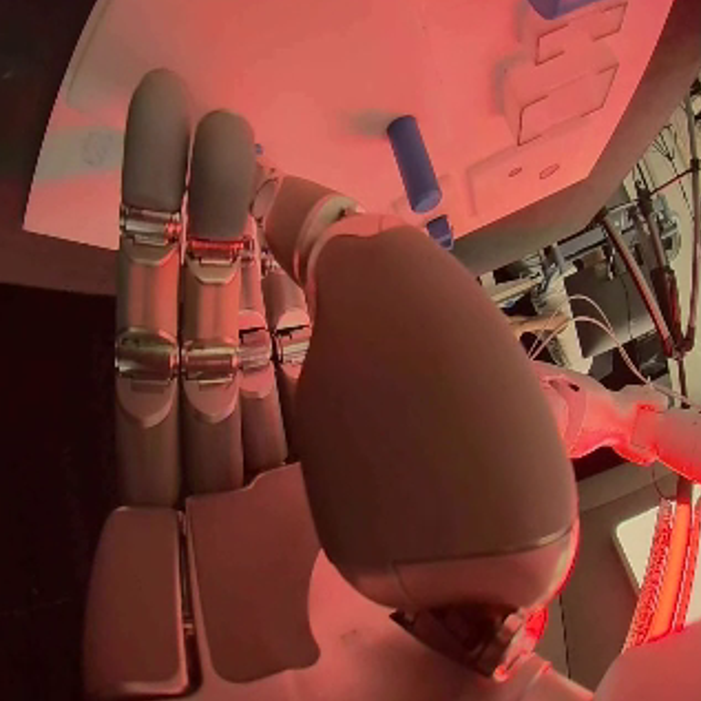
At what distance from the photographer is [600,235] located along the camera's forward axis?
1.045 meters

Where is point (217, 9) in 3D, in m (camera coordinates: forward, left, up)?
(0.063, 0.044, 0.087)

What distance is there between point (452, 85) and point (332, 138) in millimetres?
69

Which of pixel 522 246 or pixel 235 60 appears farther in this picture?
pixel 522 246

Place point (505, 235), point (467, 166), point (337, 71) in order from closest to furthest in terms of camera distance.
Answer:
point (337, 71) → point (467, 166) → point (505, 235)

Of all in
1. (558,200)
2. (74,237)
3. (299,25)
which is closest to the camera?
(299,25)

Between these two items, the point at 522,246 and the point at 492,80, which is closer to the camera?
the point at 492,80

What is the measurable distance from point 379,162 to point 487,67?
0.268 feet

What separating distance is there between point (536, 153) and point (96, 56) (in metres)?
0.282

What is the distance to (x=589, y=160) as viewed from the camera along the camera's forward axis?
0.780ft

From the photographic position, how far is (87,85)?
6.5 cm

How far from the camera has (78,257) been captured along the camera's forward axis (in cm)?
17.2

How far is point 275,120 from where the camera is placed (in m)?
0.119

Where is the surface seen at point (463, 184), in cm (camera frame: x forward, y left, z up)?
(22.3, -9.7, 10.9)

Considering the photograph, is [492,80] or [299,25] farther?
[492,80]

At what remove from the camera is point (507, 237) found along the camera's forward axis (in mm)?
450

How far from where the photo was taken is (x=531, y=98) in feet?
0.377

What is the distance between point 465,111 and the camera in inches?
5.59

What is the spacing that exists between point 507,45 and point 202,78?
14.3 cm

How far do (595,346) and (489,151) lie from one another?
147.4cm

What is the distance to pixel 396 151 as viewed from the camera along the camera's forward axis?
130 millimetres

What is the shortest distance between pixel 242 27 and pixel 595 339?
1652mm

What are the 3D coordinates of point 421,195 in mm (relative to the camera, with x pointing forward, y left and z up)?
(124, -33, 55)
